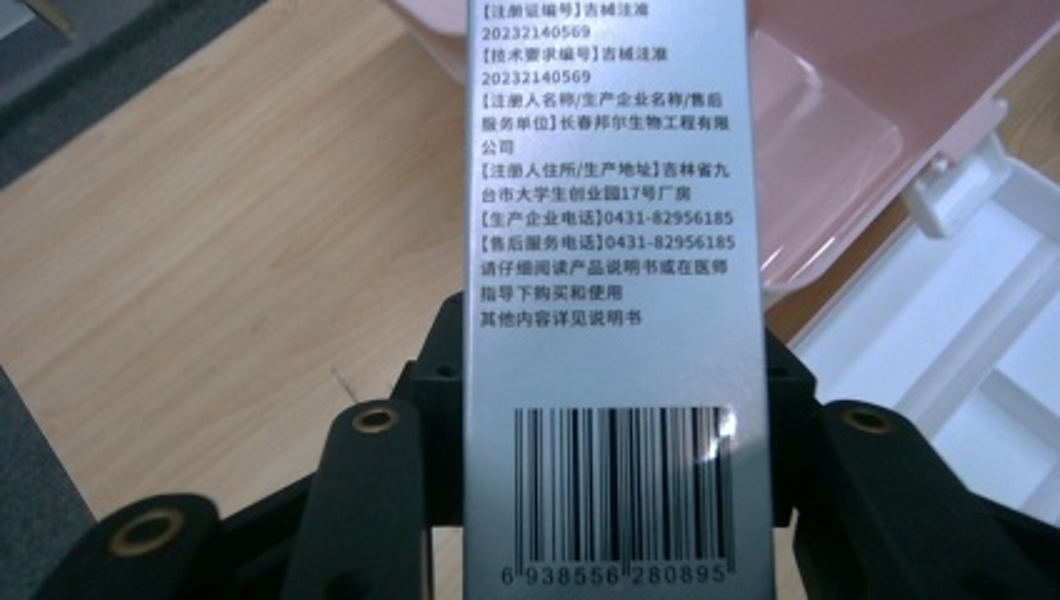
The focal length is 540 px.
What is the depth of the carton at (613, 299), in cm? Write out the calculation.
Physical size ≈ 3.9 cm
Edge pixels: (463, 299), (758, 299)
Size in the image = 758 − 463 = 295 px
Distance = focal length × physical size / size in the image = 540 × 3.9 / 295 = 7.1 cm
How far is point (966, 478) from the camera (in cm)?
28.1
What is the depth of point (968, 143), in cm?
20.1
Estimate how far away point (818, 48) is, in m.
0.34
